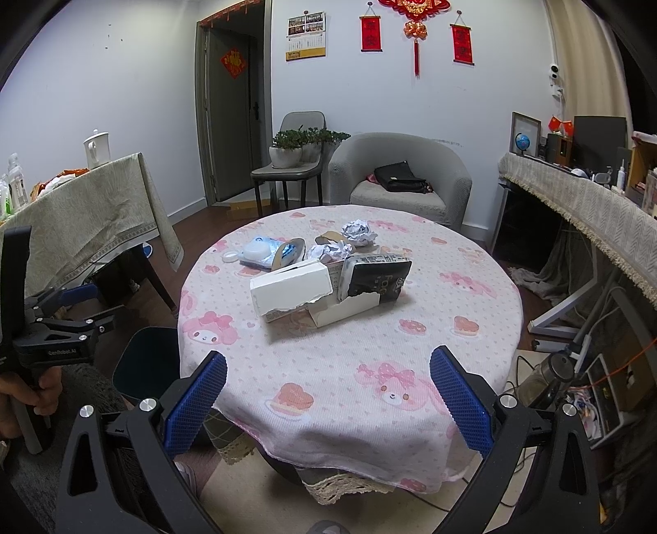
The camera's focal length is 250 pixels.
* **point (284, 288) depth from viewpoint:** 9 in.
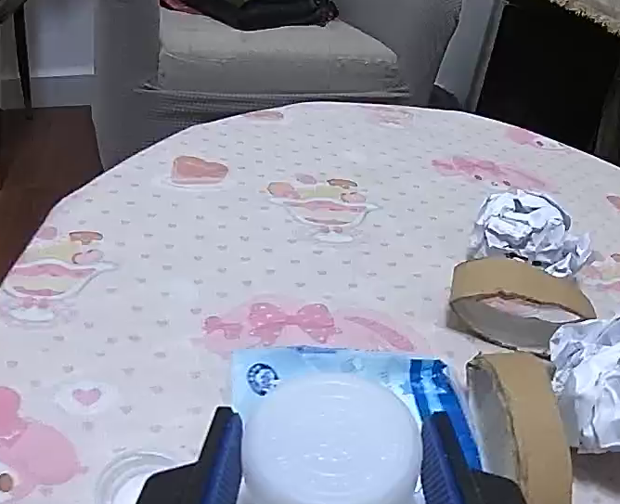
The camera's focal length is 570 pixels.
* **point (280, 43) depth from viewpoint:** 41 in.
